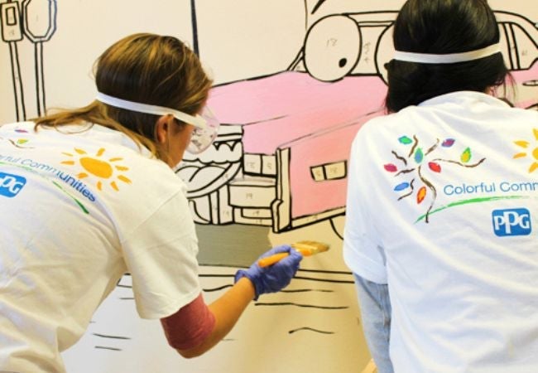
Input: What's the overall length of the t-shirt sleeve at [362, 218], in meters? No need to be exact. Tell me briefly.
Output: Around 0.2 m, longest side.
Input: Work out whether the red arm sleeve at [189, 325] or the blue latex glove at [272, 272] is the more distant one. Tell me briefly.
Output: My answer is the blue latex glove.
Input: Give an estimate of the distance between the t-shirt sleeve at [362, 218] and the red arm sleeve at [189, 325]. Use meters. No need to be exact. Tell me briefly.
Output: Somewhere around 0.3 m.
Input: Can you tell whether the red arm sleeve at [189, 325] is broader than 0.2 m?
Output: No
